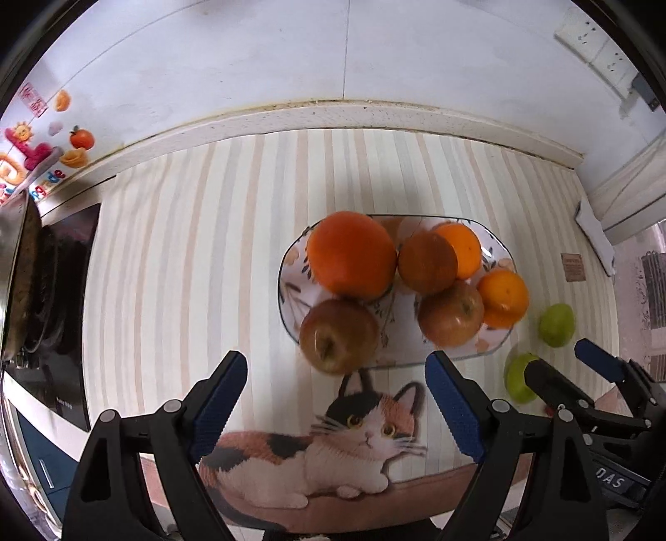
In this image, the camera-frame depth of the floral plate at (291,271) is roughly 26 centimetres.
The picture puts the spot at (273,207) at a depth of 30 centimetres.
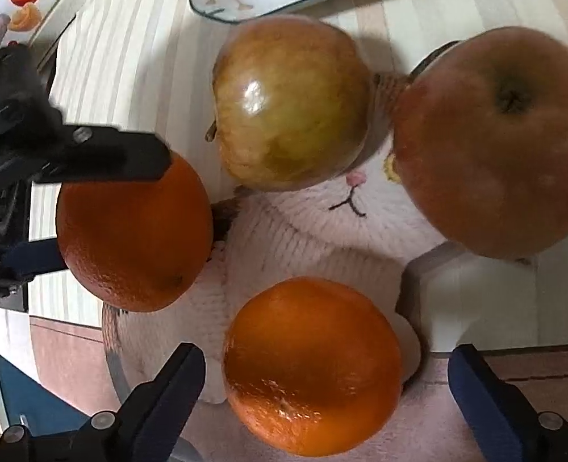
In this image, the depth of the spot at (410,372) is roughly 11 centimetres.
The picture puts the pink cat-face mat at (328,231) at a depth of 14 centimetres.
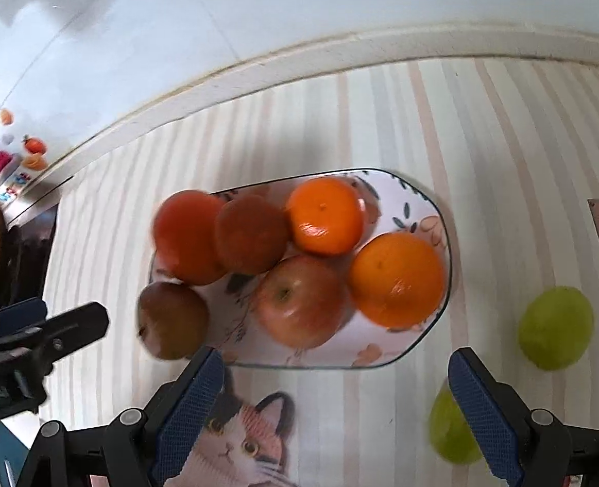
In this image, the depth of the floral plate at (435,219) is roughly 22 centimetres.
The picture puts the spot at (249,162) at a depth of 34 centimetres.
